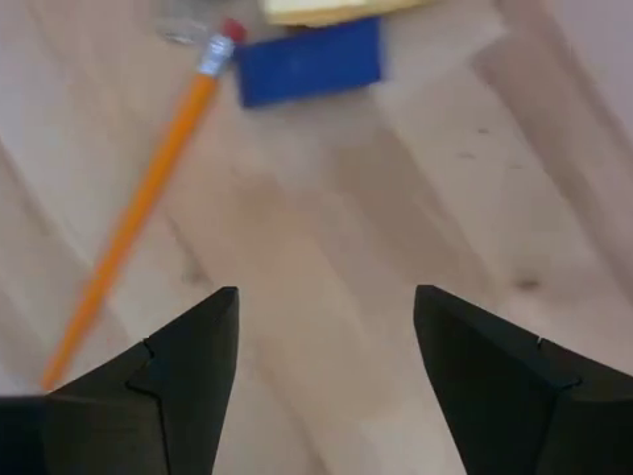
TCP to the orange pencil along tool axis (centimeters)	6.6
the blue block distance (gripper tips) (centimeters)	7.9
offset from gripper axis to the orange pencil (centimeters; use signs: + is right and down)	[-3.4, -6.7]
